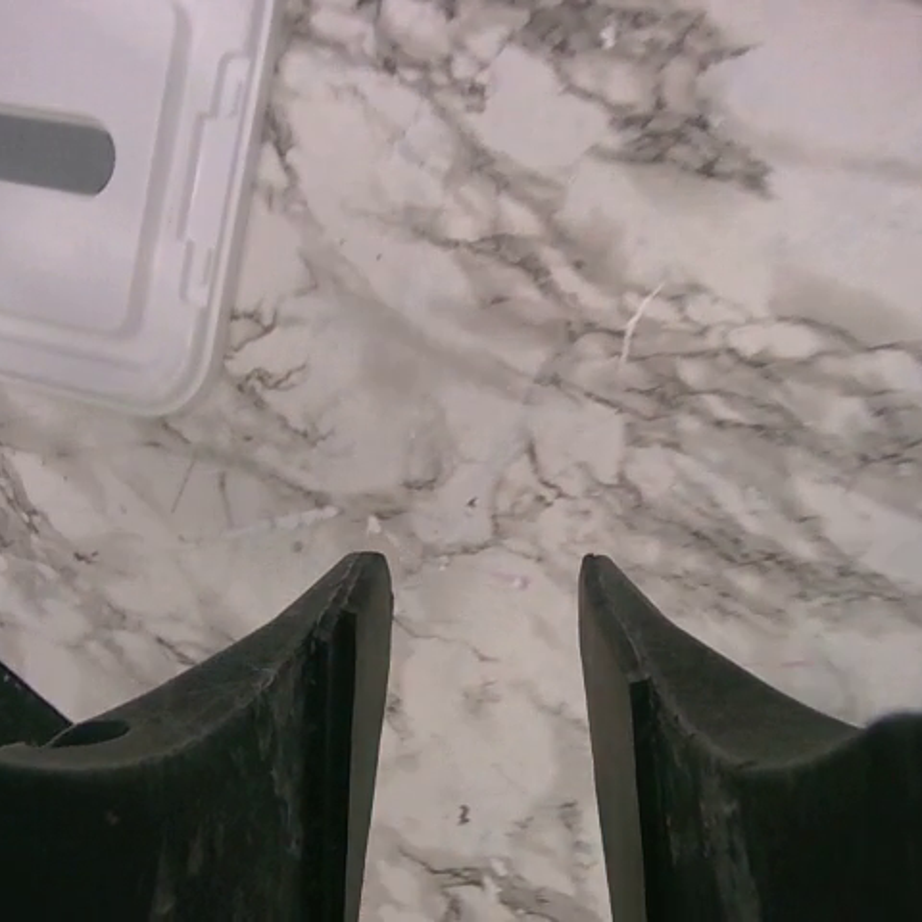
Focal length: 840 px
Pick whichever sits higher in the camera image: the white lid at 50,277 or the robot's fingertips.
the white lid at 50,277
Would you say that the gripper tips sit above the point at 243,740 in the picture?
yes
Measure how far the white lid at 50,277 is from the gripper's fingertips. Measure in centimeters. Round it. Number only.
33
